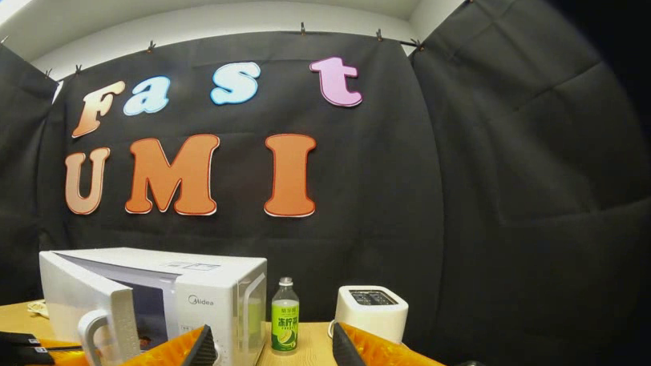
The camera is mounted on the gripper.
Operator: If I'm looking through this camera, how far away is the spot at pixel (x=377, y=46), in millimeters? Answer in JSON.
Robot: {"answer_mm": 1029}
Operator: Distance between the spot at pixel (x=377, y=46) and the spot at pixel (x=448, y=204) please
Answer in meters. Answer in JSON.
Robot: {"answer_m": 0.847}
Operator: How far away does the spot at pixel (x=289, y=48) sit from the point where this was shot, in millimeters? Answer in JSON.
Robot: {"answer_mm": 967}
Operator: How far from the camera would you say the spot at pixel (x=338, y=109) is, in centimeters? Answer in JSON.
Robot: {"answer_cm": 90.4}
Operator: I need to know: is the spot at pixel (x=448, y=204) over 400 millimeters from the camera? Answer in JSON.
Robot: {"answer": true}
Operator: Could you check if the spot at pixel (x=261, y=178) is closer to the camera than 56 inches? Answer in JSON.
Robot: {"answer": true}
